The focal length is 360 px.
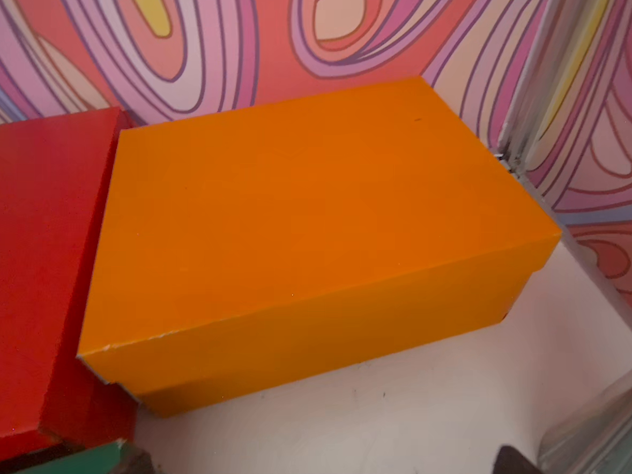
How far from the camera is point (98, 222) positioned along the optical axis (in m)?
0.316

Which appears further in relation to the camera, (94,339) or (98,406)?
(98,406)

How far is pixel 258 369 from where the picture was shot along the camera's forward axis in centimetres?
28.8

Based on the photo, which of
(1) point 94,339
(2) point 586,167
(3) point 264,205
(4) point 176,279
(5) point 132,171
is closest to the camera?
(1) point 94,339

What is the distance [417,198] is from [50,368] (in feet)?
0.921

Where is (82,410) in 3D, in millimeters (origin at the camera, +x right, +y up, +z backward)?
(-157, -110, -242)

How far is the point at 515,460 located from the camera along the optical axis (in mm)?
80

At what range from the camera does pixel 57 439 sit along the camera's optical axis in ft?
0.702

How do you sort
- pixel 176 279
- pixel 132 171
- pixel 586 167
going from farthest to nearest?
1. pixel 586 167
2. pixel 132 171
3. pixel 176 279

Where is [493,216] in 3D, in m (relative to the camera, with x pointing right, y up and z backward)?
(0.141, 0.014, -0.281)

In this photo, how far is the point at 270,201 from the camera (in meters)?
0.307

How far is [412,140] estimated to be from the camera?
0.356 metres

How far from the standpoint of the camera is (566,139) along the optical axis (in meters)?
0.431

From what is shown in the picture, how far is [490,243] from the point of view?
264mm

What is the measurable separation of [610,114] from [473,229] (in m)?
0.236

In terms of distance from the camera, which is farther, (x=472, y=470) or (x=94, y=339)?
(x=472, y=470)

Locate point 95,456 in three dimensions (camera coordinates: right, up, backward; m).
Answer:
(-0.115, -0.107, -0.185)

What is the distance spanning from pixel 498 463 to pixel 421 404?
23.4cm

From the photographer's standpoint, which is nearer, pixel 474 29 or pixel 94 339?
pixel 94 339

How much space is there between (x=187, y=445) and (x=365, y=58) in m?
0.429

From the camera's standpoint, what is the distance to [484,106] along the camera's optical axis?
0.516 metres

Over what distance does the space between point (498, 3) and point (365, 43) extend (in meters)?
0.160
